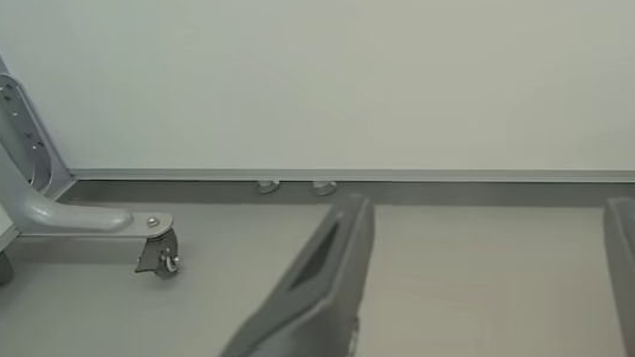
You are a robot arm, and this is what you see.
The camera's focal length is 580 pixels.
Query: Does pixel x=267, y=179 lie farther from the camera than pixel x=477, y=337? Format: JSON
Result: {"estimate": true}
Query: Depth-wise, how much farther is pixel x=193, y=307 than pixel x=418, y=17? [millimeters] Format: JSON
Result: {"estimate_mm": 123}
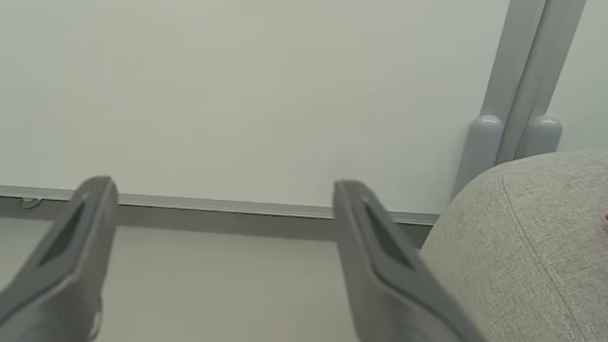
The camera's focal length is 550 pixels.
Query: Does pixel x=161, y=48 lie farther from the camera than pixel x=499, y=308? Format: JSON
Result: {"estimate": true}
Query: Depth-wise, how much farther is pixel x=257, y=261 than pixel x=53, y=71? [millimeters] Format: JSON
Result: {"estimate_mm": 134}
